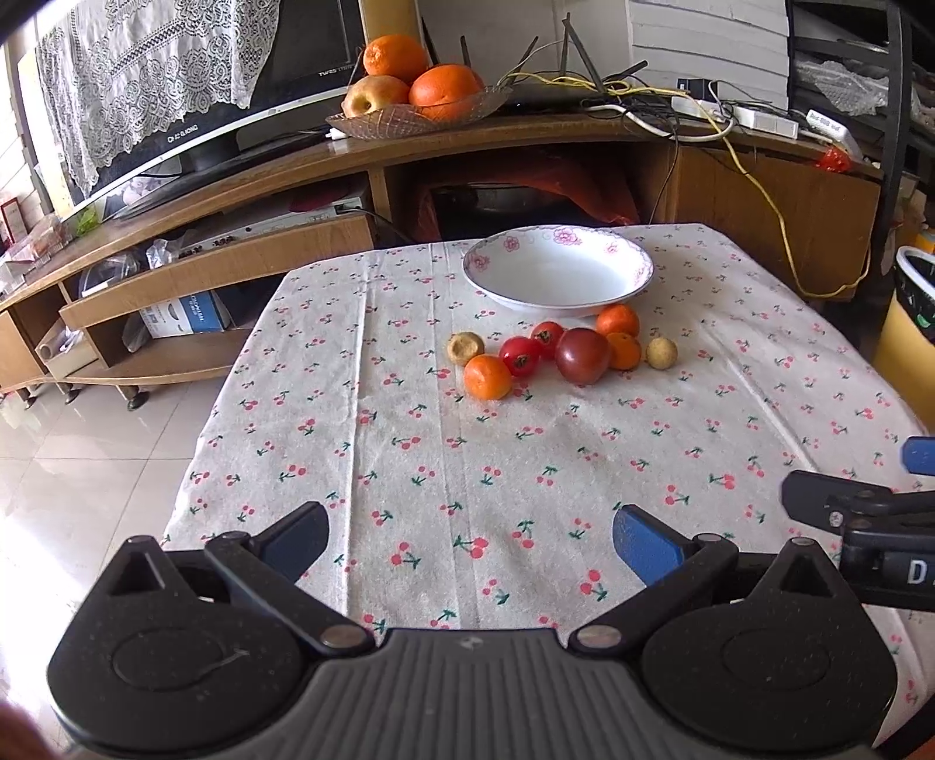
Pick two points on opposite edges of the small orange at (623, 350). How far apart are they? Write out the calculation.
True size: about 2.9 cm
Endpoints: (620, 333), (627, 371)
Size in the image = sqrt((627 - 620)^2 + (371 - 333)^2) = 39 px
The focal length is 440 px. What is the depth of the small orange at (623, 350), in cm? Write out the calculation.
Distance from the camera = focal length * true size / size in the image = 440 * 2.9 / 39 = 32.7 cm
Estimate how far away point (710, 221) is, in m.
0.523
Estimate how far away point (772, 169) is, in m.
0.447
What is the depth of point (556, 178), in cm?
53.8
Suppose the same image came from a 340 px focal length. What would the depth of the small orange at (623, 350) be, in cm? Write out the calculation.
Distance from the camera = focal length * true size / size in the image = 340 * 2.9 / 39 = 25.3 cm
